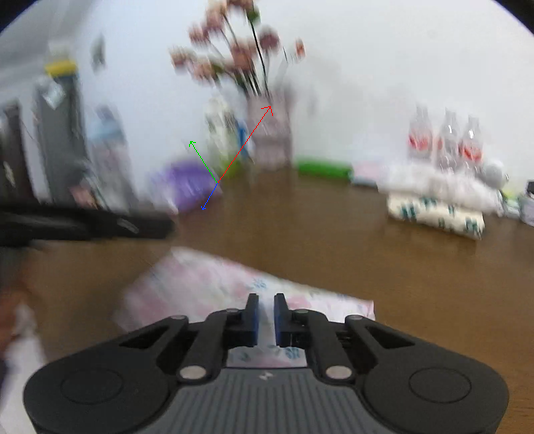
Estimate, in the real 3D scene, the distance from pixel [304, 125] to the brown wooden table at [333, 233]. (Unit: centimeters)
Around 52.1 cm, point to point.
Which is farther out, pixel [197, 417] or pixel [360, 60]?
Probably pixel [360, 60].
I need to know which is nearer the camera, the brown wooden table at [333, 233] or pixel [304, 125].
The brown wooden table at [333, 233], by the look of it.
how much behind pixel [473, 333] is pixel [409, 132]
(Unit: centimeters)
Approximately 35.4 cm.
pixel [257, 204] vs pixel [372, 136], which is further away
Pixel [372, 136] is the farther one.
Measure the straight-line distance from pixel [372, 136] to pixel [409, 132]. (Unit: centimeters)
I get 12.5 cm.
